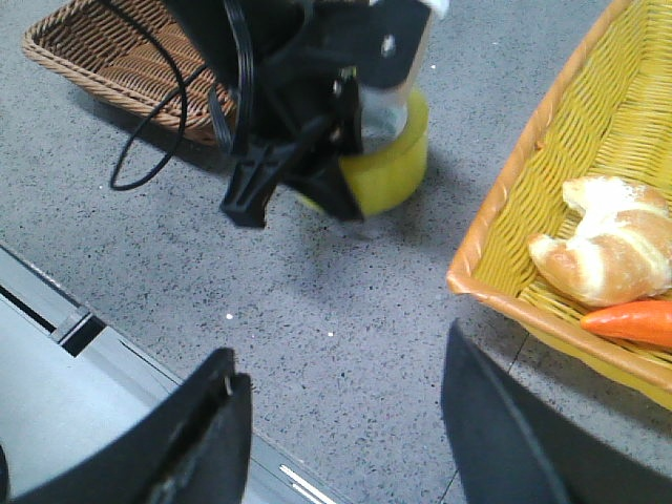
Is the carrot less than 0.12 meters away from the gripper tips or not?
no
